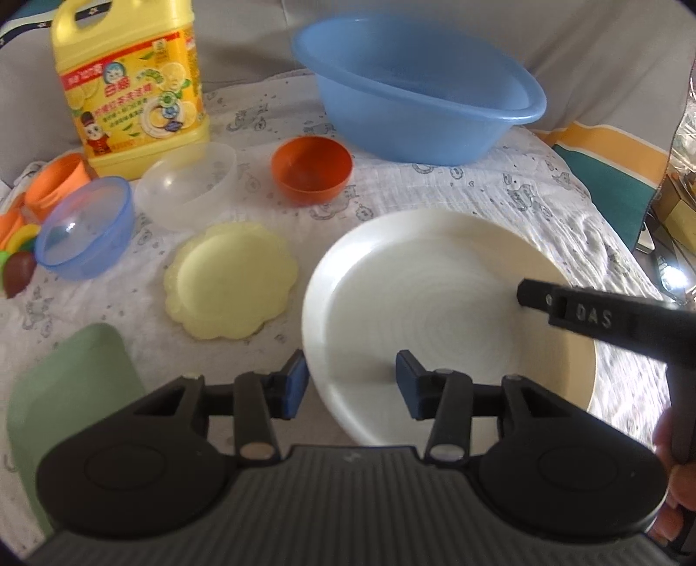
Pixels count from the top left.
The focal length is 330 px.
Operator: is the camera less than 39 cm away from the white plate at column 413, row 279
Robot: Yep
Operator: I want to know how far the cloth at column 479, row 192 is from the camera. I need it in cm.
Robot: About 28.8 cm
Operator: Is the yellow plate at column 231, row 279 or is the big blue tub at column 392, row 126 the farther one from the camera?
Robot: The big blue tub
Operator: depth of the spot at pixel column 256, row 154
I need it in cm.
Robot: About 29.6 cm
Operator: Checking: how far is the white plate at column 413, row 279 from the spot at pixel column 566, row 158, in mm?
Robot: About 404 mm
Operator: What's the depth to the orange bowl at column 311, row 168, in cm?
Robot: About 26.7 cm
